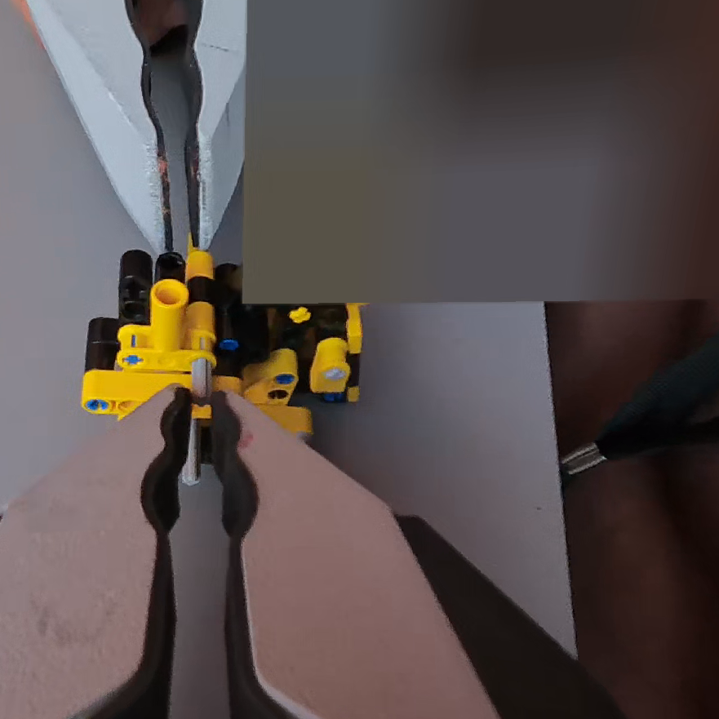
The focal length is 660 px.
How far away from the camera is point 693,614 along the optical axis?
20.9cm

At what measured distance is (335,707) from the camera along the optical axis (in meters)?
0.066

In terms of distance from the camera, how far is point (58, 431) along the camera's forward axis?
0.553 ft

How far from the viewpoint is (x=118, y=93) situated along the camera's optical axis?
155 millimetres

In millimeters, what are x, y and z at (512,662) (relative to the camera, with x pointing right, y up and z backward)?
(17, -35, -76)

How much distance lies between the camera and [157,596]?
0.249 feet

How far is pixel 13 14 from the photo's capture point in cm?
26.0

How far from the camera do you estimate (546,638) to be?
0.080 m

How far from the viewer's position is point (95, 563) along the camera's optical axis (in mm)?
78

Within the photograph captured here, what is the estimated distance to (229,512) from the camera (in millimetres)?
106
